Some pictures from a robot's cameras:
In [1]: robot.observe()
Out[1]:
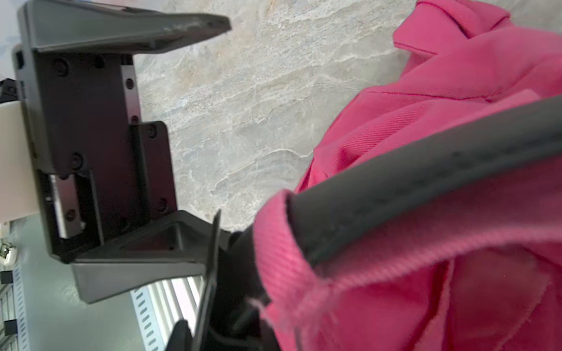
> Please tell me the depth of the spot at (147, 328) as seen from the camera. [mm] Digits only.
507
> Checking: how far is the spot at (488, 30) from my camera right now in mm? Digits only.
306
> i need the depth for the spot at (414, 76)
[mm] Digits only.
269
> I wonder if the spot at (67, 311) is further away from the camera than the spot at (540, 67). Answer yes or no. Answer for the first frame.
Yes.
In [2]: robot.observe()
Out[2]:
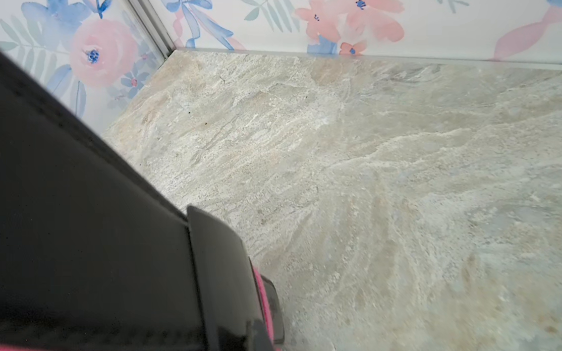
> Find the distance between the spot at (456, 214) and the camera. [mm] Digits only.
305
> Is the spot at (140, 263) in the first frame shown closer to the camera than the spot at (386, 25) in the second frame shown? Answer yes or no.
Yes.
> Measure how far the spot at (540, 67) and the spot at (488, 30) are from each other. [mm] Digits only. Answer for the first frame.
92
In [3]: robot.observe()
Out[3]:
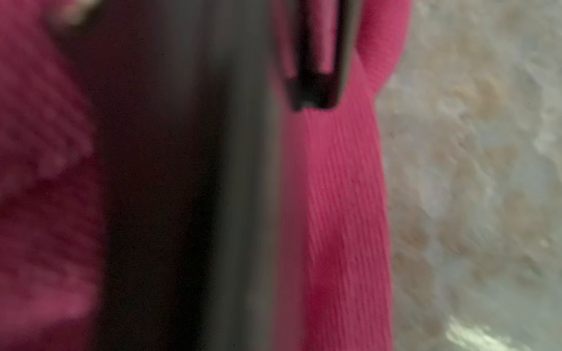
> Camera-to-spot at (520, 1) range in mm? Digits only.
97
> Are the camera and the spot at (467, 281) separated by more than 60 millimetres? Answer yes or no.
Yes.
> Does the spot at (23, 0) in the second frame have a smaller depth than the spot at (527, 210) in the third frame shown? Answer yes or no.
No.
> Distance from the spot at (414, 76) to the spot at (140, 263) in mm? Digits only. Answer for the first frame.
231
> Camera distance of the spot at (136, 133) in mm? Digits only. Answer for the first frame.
168
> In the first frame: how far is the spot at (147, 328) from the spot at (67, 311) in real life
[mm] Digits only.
234
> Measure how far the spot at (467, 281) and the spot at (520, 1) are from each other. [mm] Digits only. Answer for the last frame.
71
